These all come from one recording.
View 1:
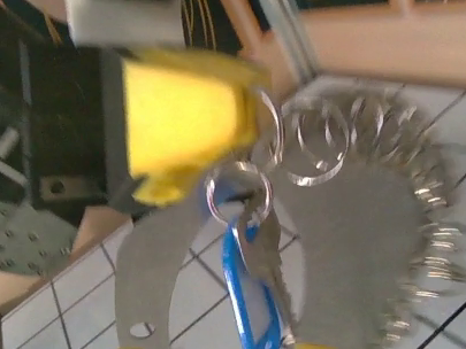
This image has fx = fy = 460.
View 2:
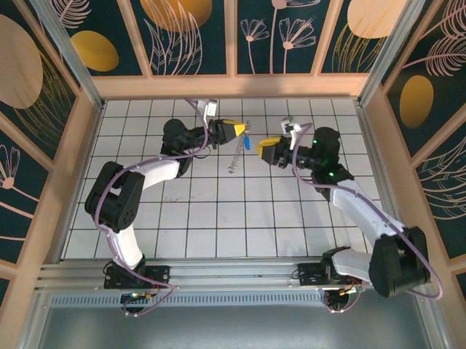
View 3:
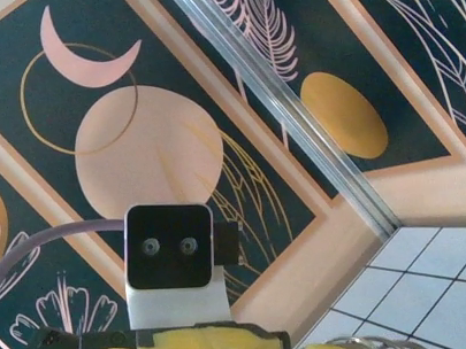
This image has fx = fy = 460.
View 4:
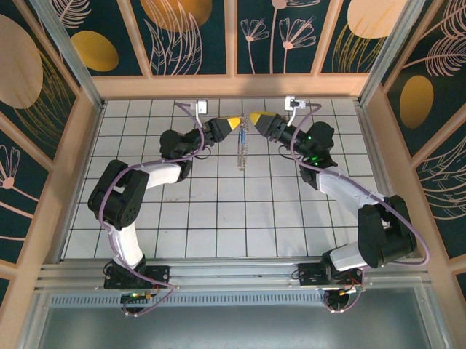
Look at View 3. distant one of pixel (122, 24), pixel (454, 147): pixel (122, 24)
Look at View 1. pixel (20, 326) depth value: 0.658 meters
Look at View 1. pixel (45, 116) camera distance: 0.172 meters
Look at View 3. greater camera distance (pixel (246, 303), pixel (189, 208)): pixel (246, 303)
